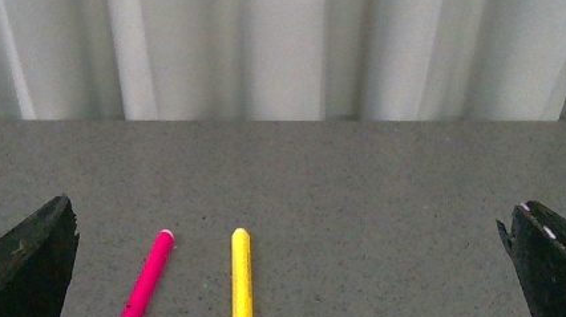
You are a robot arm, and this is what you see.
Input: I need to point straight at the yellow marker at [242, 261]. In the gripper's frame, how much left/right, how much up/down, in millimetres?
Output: left 8mm, down 262mm
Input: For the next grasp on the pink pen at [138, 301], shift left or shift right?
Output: left
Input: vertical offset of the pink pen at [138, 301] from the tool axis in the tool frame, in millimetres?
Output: down 265mm
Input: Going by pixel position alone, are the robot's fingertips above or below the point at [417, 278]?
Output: above
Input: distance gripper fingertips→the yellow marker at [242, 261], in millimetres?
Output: 348mm
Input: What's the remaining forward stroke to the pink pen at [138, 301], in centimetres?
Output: 19.2cm
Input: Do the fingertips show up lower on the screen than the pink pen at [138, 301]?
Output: no
